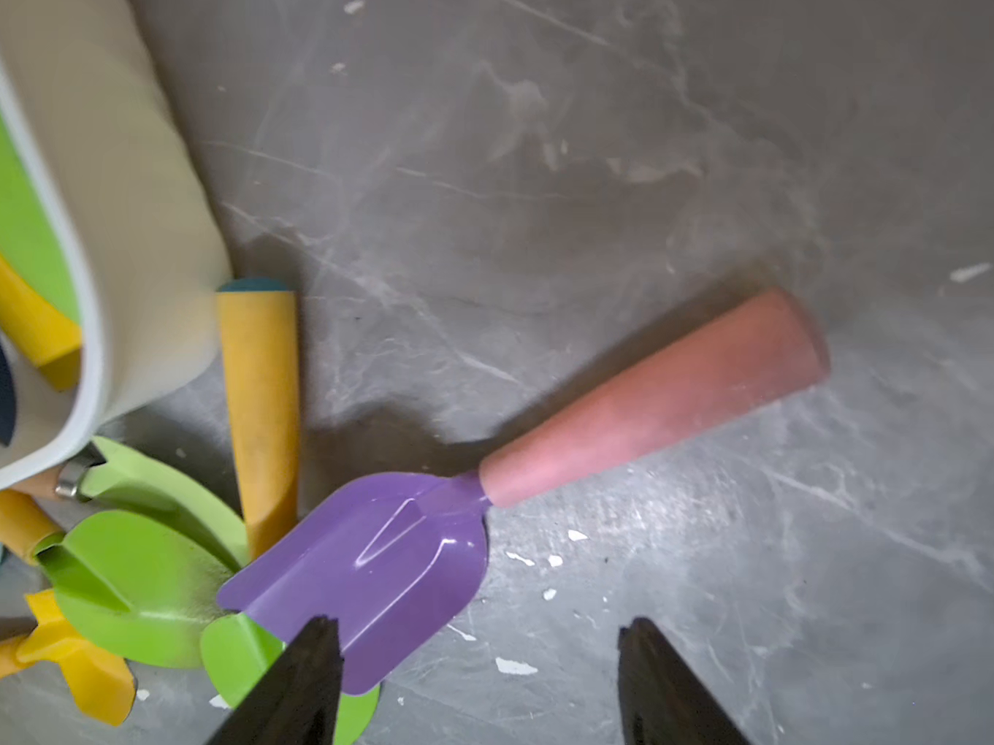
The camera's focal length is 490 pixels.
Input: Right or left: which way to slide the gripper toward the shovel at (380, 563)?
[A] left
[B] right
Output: A
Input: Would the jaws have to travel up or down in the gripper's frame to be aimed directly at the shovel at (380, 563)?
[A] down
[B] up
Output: A
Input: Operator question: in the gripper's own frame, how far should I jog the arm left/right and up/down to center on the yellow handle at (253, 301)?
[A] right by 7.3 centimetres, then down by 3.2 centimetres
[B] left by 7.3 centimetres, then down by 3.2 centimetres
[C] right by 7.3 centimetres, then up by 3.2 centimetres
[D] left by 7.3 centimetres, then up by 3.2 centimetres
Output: D
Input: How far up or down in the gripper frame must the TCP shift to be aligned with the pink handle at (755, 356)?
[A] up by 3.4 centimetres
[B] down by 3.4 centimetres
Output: A
